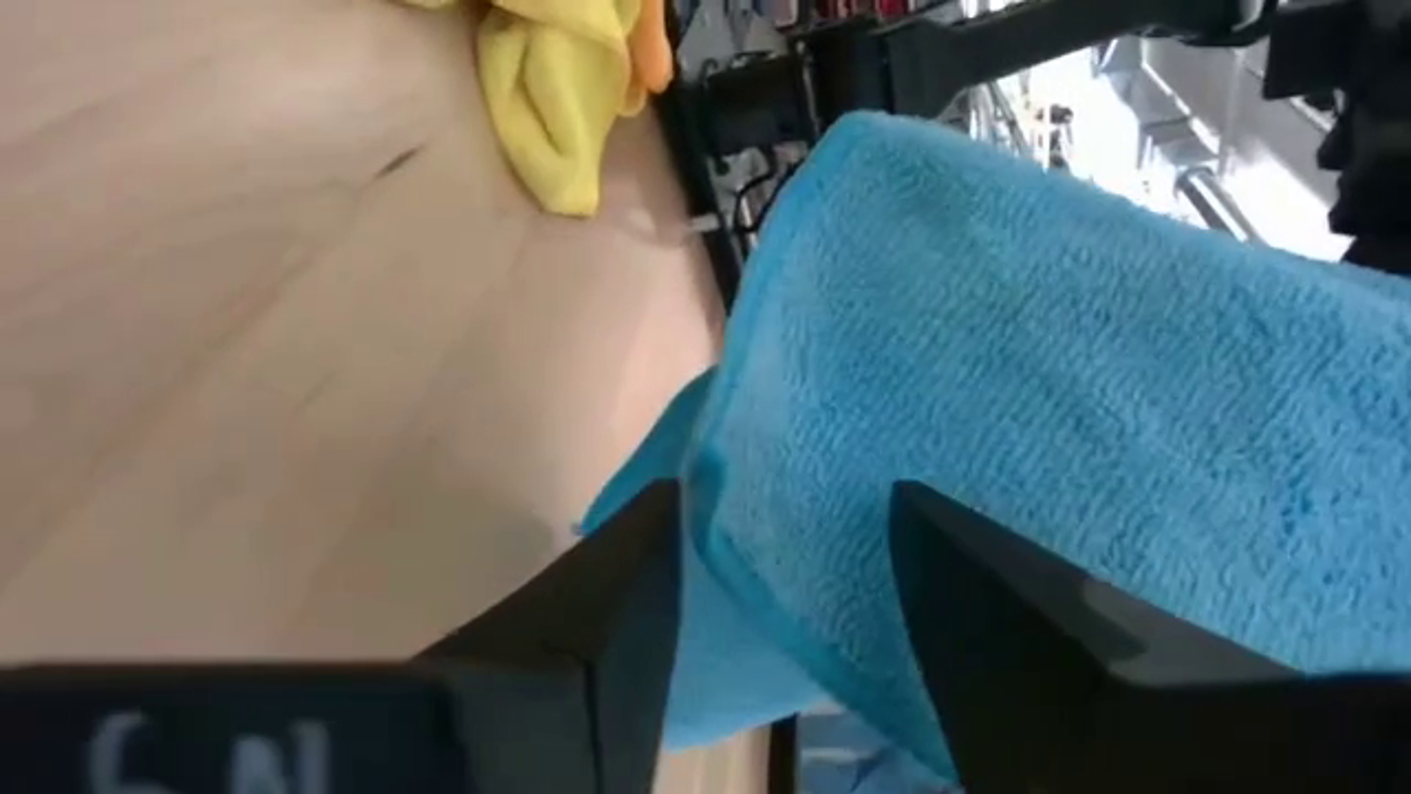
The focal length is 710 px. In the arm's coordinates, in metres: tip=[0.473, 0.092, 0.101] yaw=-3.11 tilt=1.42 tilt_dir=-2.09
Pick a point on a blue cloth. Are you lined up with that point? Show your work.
Blue cloth: pixel (1129, 376)
Spot straight below the gripper: (772, 515)
Error right in the image ~ 0.011 m
Error up in the image ~ 0.022 m
Image right, in the arm's axes = (cos(yaw), sin(yaw)) = (cos(-3.11), sin(-3.11)) = (-1.000, -0.032)
Image up, in the arm's axes = (-sin(yaw), cos(yaw)) = (0.032, -1.000)
Move = error right * image right + error up * image up = 0.011 * (-1.000, -0.032) + 0.022 * (0.032, -1.000) = (-0.010, -0.022) m
Goal = tip + move = (0.473, 0.092) + (-0.010, -0.022) = (0.463, 0.070) m
Length of the move = sqrt((-0.010)**2 + (-0.022)**2) = 0.024 m
Lined up (within 0.02 m)? 0.024 >= 0.02, so no
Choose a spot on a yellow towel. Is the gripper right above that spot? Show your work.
Yellow towel: pixel (576, 65)
Spot straight below the gripper: (772, 515)
Error right in the image ~ 0.025 m (as if seen from straight overhead; perspective puts the point's pixel left of the landing spot)
Error up in the image ~ 0.213 m
Image right, in the arm's axes = (cos(yaw), sin(yaw)) = (cos(-3.11), sin(-3.11)) = (-1.000, -0.032)
Image up, in the arm's axes = (-sin(yaw), cos(yaw)) = (0.032, -1.000)
Move = error right * image right + error up * image up = 0.025 * (-1.000, -0.032) + 0.213 * (0.032, -1.000) = (-0.018, -0.214) m
Goal = tip + move = (0.473, 0.092) + (-0.018, -0.214) = (0.455, -0.122) m
Length of the move = sqrt((-0.018)**2 + (-0.214)**2) = 0.215 m
Lined up (within 0.02 m)? 0.215 >= 0.02, so no
